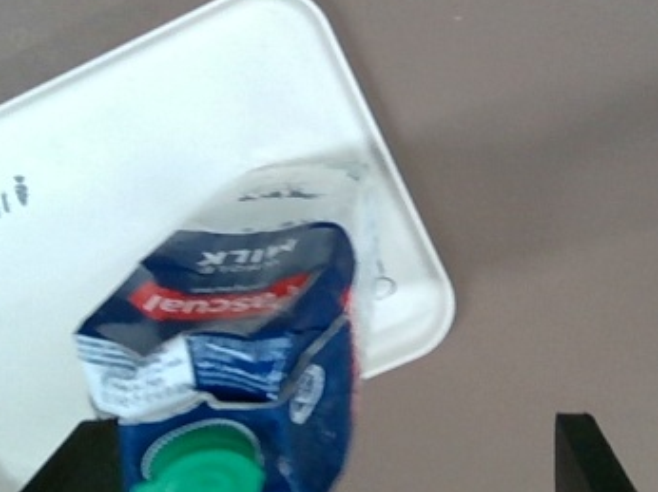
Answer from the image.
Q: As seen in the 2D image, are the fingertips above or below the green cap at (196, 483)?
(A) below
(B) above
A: B
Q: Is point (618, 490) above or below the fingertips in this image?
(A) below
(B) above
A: A
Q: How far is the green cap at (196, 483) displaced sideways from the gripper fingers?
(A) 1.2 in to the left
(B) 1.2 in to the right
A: A
